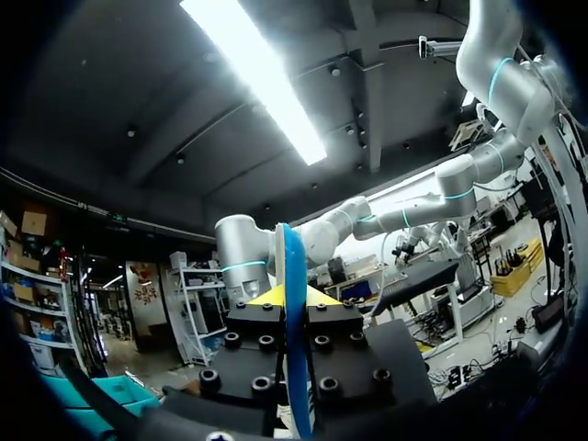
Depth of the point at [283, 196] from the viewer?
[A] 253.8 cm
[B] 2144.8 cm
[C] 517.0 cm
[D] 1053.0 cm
C
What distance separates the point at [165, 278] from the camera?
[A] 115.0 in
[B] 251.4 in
A
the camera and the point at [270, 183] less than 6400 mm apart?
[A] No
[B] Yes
B
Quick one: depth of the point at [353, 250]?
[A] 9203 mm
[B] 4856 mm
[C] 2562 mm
B
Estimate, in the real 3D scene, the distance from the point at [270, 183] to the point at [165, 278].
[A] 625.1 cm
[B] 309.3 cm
B
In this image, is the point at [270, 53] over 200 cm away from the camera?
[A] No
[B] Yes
A
